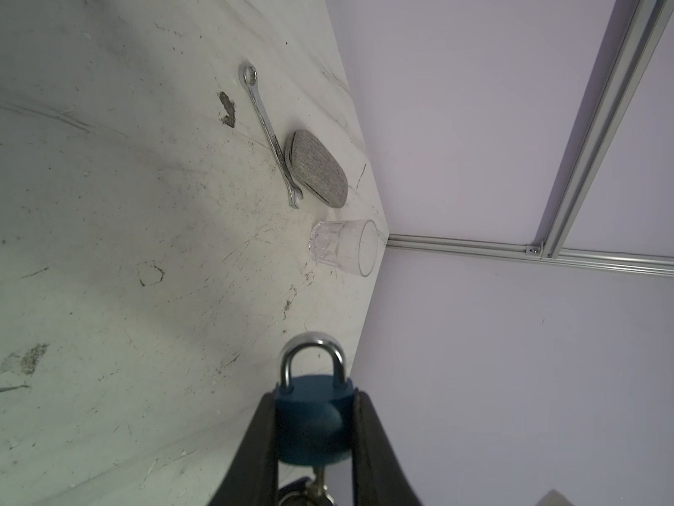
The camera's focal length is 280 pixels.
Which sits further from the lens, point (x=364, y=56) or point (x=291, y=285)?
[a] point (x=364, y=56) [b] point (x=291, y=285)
a

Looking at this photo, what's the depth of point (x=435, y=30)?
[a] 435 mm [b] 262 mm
a

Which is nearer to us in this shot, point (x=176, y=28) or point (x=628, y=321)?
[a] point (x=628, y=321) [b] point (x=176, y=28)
b

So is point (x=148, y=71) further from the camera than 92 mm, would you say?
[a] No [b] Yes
b

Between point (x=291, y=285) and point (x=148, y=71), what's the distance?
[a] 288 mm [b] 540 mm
a

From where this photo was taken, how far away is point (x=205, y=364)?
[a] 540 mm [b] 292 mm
b

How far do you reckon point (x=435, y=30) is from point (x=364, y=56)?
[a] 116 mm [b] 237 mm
a

